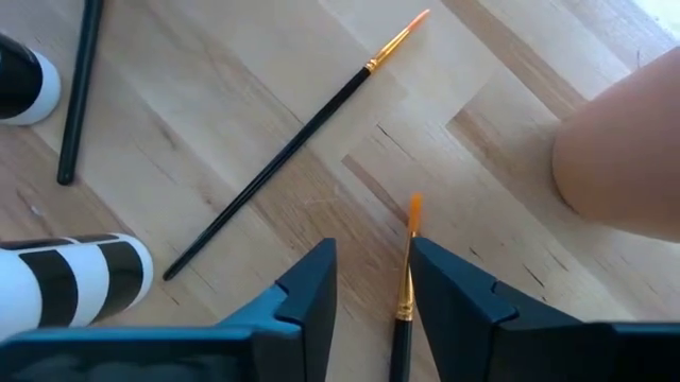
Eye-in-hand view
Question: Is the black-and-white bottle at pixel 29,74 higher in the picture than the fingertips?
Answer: yes

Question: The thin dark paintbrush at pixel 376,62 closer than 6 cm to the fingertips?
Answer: no

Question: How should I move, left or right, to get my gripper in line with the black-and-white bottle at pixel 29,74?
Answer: left

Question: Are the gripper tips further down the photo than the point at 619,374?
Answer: no

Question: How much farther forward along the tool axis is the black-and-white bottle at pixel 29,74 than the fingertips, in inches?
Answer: 2 in

